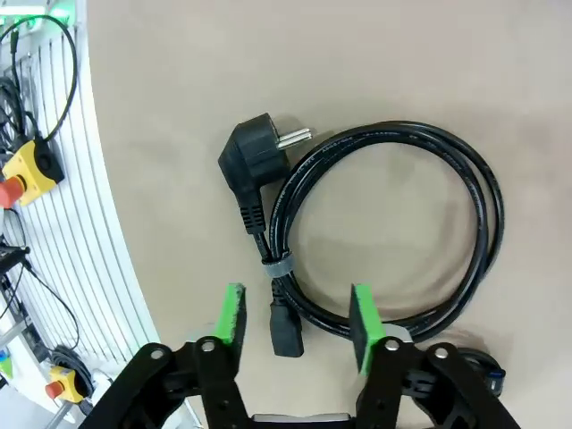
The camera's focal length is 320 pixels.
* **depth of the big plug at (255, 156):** 16.8 centimeters
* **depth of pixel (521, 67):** 14.3 centimeters
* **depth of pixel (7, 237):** 50.4 centimeters
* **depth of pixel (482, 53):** 14.7 centimeters
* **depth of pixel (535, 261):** 18.4 centimeters
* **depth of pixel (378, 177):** 18.7 centimeters
